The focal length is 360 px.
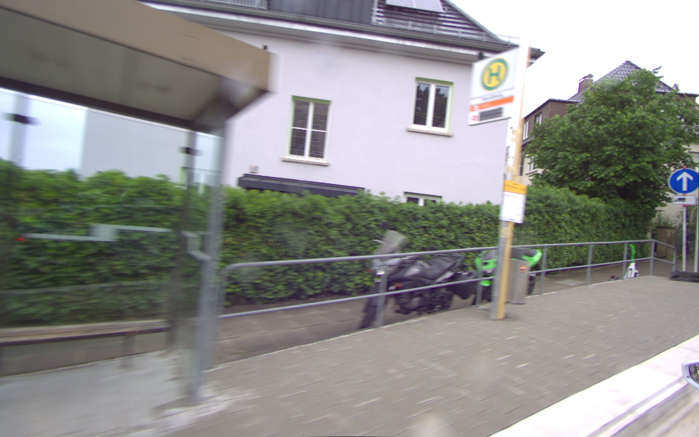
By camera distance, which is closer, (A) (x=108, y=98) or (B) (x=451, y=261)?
(A) (x=108, y=98)

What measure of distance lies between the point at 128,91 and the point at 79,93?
55 cm

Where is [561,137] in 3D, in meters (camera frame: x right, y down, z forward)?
(9.15, -3.50, 15.68)

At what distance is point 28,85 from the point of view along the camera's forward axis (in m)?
2.93

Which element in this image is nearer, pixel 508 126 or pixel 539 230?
pixel 508 126

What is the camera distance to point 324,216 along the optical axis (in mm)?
6641

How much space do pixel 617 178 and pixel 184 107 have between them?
15.9m

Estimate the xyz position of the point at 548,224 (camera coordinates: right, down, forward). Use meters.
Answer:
(5.67, 0.09, 10.38)

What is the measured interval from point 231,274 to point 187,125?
285 centimetres

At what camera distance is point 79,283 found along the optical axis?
4.84 meters

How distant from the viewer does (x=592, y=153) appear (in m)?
14.8

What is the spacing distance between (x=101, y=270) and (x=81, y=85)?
9.44 feet

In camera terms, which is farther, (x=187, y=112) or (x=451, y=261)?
(x=451, y=261)

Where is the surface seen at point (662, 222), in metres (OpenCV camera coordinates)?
(15.95, 0.07, 18.41)

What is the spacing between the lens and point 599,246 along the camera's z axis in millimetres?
12969

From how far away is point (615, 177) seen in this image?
1413 centimetres

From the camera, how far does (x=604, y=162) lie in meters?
14.6

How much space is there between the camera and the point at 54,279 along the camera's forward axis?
15.3ft

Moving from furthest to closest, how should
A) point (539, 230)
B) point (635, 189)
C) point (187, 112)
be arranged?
1. point (635, 189)
2. point (539, 230)
3. point (187, 112)

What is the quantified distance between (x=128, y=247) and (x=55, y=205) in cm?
99

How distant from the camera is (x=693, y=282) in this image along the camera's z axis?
24.9 feet

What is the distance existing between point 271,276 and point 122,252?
88.6 inches

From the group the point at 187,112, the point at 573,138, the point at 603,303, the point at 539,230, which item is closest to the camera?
the point at 187,112
